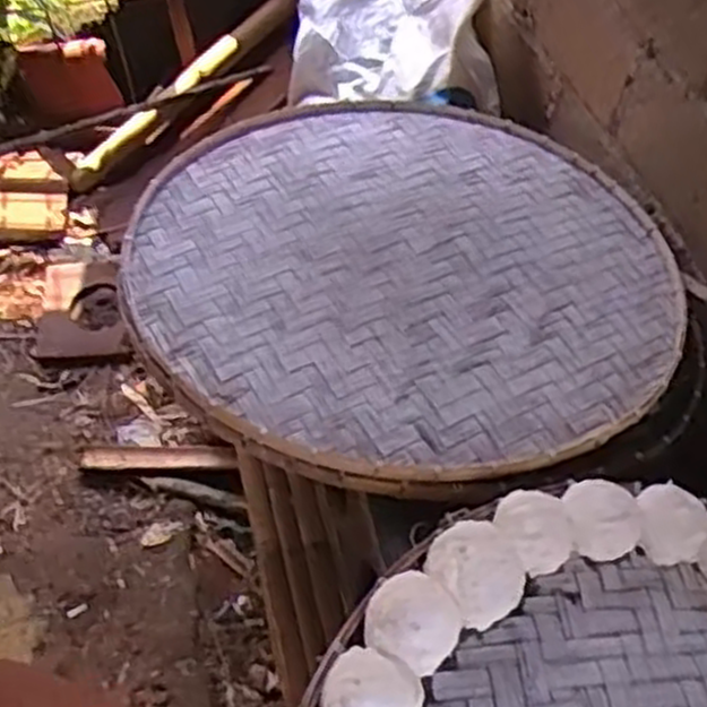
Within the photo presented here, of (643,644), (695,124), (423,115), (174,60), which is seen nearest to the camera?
(643,644)

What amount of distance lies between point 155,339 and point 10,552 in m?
0.659

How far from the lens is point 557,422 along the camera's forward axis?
99.8 cm

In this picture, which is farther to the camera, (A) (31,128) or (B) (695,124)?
(A) (31,128)

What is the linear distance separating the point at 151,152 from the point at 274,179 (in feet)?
2.617

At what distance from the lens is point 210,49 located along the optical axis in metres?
1.784

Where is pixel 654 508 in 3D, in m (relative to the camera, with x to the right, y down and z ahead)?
(0.306, 0.157, 0.921)

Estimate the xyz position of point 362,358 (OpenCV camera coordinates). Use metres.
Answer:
(0.010, 0.005, 1.032)

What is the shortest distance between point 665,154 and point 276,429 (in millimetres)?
702

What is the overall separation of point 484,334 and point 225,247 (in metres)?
0.337

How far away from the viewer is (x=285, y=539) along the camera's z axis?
1.172m

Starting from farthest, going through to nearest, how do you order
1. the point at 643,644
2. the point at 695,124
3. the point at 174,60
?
1. the point at 174,60
2. the point at 695,124
3. the point at 643,644

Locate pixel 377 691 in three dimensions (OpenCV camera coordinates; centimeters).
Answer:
(2.0, 28.4, 76.6)

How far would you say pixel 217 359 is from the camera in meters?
1.005

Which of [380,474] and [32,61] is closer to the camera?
[380,474]

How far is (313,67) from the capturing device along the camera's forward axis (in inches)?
65.19

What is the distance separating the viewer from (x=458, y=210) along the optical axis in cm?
120.6

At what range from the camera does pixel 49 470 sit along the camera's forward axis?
1570mm

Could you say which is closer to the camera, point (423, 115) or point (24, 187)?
point (423, 115)

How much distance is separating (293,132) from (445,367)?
0.468m

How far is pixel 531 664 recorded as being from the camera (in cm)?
83.8

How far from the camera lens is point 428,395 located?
1001 millimetres

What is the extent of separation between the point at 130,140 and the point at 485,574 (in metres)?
1.375
